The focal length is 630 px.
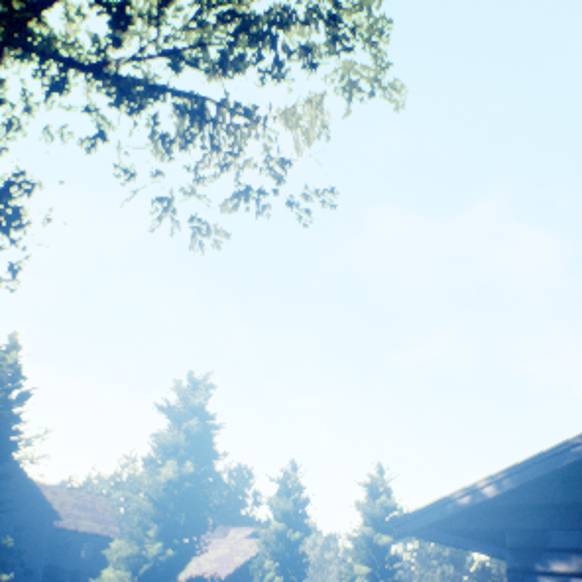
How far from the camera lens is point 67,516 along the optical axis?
194 feet

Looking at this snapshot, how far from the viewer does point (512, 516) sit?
7.15m

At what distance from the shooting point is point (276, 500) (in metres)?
34.2

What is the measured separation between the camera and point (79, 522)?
195ft

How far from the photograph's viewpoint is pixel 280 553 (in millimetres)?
33282

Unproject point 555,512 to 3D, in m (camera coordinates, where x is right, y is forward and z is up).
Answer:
(2.95, 6.79, -2.52)

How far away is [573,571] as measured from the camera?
251 inches

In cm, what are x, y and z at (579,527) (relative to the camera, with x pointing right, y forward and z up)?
(310, 652, -259)

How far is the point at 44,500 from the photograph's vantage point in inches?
1864

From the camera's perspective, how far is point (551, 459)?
6.55 meters

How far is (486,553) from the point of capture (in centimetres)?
843
